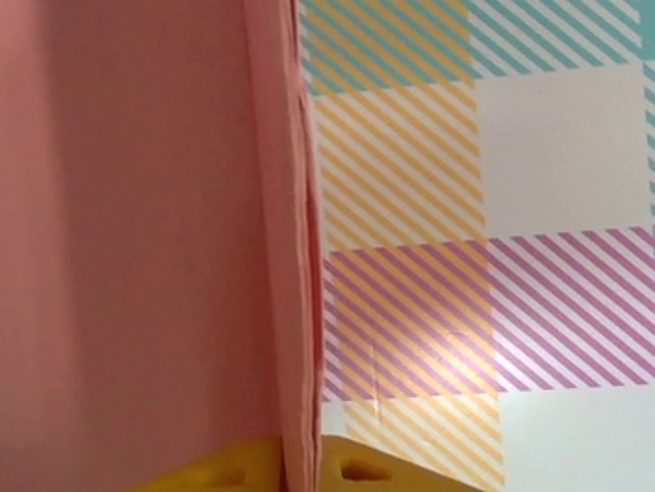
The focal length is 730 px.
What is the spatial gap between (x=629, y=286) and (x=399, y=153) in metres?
0.142

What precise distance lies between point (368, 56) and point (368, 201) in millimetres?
78

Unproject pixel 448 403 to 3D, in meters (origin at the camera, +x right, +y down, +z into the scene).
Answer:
(0.067, 0.088, 0.420)

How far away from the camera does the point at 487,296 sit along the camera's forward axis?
0.407 m

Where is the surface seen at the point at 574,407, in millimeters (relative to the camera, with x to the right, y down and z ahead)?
(135, 88, 414)

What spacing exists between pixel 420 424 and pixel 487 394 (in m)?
0.041

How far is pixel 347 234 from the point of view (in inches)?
15.99

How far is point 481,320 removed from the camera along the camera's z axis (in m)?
0.410

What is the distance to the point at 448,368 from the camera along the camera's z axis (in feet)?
1.367

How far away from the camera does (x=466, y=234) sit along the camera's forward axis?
402 mm

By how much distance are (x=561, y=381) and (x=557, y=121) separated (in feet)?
0.465

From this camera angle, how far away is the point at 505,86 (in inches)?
15.26

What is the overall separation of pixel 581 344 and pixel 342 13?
0.221 m

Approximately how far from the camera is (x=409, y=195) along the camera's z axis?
40.0cm

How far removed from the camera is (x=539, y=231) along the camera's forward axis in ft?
1.310

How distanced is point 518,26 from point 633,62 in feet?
0.202

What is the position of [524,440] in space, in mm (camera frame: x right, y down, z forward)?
(109, 108, 420)

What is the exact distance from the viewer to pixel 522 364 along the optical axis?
16.26 inches
